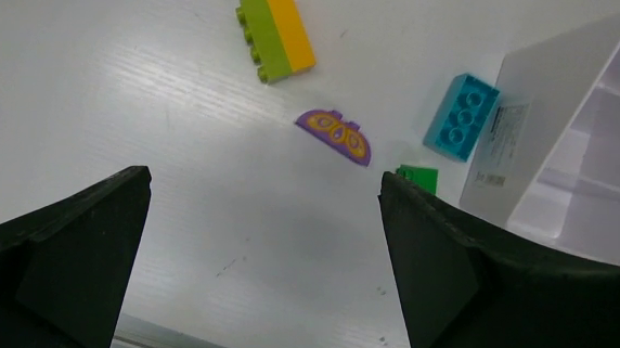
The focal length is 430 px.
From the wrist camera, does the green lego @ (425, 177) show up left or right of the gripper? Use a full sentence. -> Relative to the gripper, the green lego @ (425, 177) is on the right.
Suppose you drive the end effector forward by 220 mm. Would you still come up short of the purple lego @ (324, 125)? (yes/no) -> no
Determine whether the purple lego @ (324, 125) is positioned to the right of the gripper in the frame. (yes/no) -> yes
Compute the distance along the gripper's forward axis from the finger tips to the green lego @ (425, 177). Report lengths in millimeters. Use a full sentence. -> In the pointing direction, the distance still to close between the jaws and the green lego @ (425, 177) is 96 mm.
